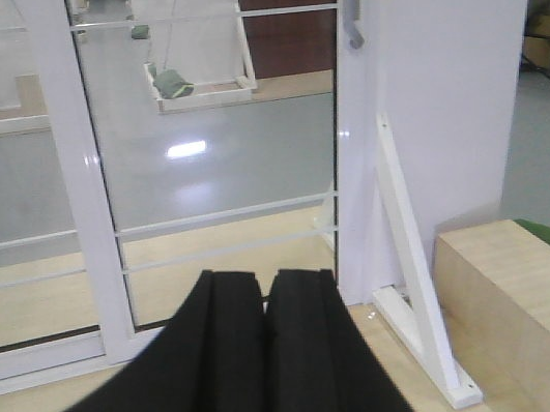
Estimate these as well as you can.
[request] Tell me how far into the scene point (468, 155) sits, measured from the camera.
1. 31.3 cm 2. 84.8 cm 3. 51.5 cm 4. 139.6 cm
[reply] 4. 139.6 cm
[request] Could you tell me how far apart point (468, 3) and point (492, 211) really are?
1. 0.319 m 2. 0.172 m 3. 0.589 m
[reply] 3. 0.589 m
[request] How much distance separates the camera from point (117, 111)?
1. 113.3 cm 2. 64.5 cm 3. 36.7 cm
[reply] 1. 113.3 cm
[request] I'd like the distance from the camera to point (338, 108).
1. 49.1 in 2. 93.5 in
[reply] 1. 49.1 in
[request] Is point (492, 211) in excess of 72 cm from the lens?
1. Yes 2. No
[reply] 1. Yes
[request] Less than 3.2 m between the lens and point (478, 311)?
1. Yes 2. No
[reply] 1. Yes
